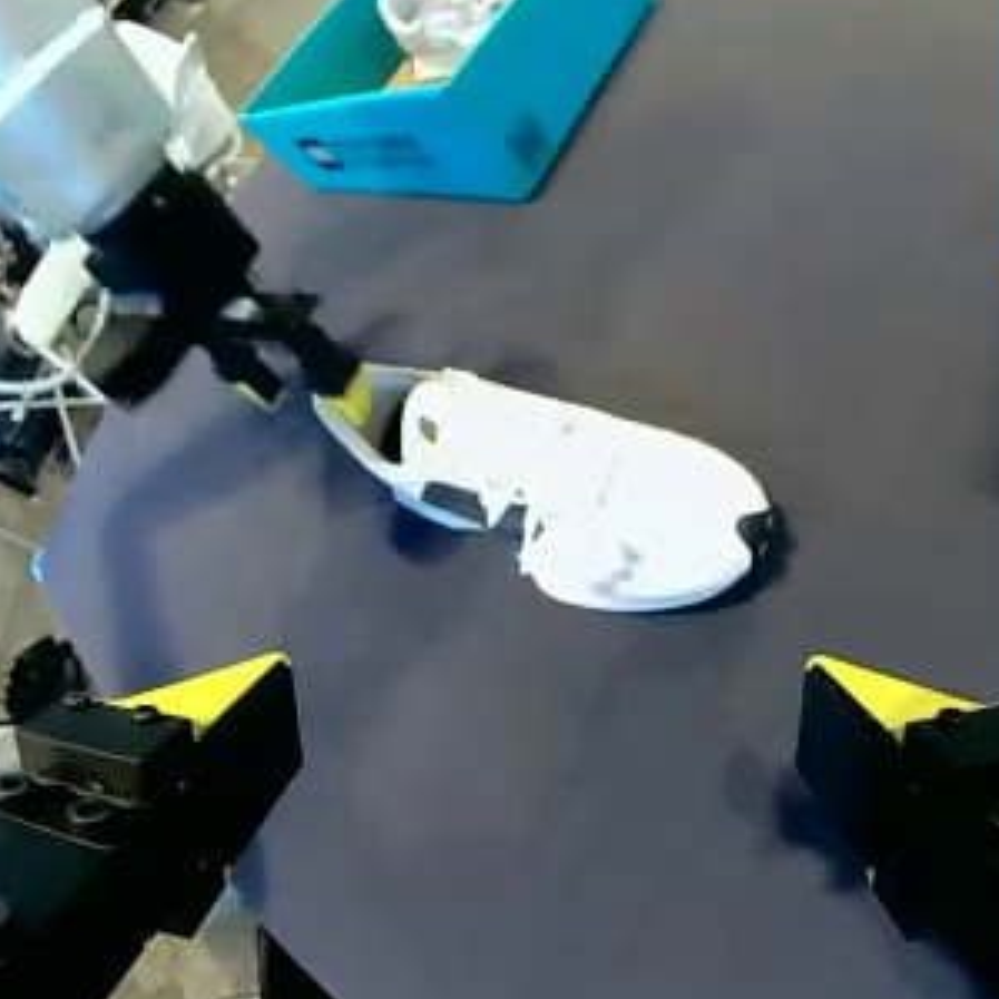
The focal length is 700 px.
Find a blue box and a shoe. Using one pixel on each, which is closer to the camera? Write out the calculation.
Blue box: at (479, 135), depth ≈ 53.9 cm
Shoe: at (626, 512), depth ≈ 36.1 cm
Depths: 36.1 < 53.9
Closer: shoe
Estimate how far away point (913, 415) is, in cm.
36.9
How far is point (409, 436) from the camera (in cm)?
40.2
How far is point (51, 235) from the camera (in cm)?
26.3
